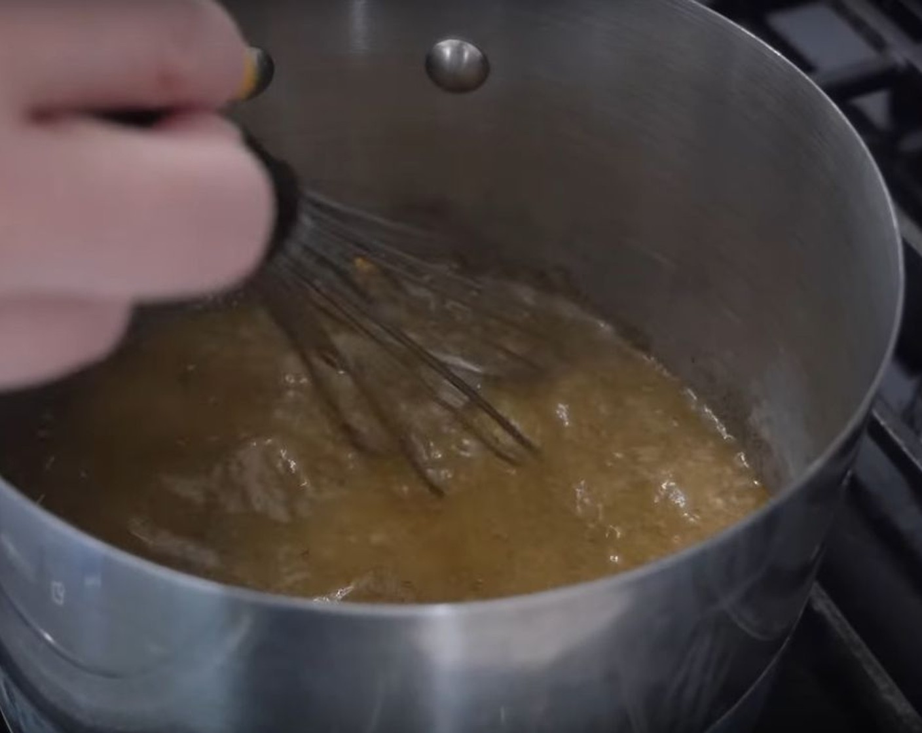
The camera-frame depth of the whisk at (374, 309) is 48.4 cm.
